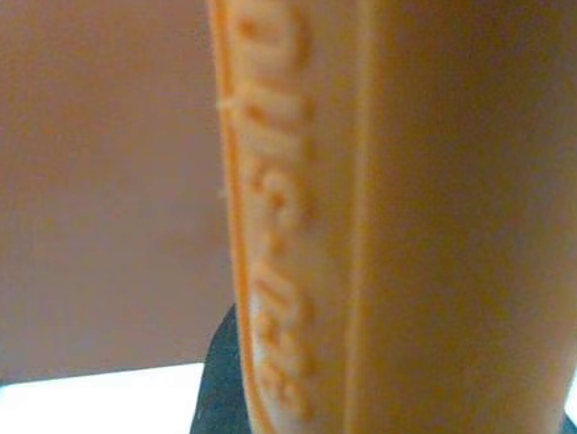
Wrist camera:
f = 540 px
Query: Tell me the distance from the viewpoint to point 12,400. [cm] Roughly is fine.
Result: about 101 centimetres
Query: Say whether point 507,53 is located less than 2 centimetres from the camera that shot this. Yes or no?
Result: no
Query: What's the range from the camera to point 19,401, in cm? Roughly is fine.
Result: about 100 centimetres
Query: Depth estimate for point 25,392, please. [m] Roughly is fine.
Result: about 1.02 metres
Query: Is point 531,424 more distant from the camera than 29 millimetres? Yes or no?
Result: yes
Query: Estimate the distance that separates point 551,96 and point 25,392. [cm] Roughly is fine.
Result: about 115 centimetres
